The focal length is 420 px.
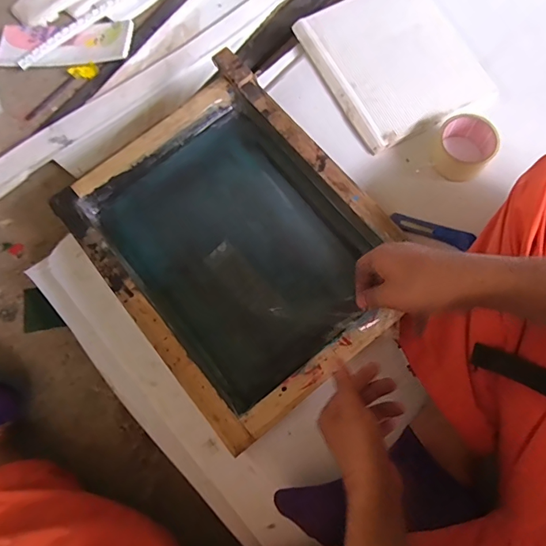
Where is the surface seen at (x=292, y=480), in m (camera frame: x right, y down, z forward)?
(0.026, 0.275, 0.557)

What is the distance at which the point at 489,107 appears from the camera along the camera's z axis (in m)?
0.665

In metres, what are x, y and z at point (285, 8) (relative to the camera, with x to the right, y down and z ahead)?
(0.024, -0.516, 0.820)

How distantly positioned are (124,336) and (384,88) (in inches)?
22.03

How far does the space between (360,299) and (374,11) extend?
53.9 cm

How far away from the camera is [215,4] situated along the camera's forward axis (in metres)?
0.827

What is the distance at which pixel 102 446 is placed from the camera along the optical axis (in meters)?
0.632

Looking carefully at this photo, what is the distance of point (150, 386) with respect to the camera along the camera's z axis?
60.3cm

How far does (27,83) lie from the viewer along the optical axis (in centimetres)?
80.5

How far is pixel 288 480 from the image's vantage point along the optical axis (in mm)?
558

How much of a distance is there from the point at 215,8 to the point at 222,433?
78.3cm

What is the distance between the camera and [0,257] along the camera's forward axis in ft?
2.389

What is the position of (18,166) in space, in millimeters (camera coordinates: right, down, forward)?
(-454, -189, 749)

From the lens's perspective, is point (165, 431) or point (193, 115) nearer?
point (165, 431)

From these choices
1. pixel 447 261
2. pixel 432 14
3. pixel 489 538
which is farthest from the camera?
pixel 432 14

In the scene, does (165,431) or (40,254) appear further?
(40,254)

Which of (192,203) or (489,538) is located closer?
(489,538)

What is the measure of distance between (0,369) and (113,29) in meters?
0.651

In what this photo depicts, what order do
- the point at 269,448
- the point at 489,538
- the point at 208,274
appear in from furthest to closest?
the point at 208,274 → the point at 269,448 → the point at 489,538

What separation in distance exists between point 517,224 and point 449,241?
0.455 ft

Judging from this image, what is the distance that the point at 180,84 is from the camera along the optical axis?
2.588ft

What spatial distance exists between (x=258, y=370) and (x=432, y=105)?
0.496 metres

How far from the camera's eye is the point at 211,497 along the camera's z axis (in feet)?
1.860
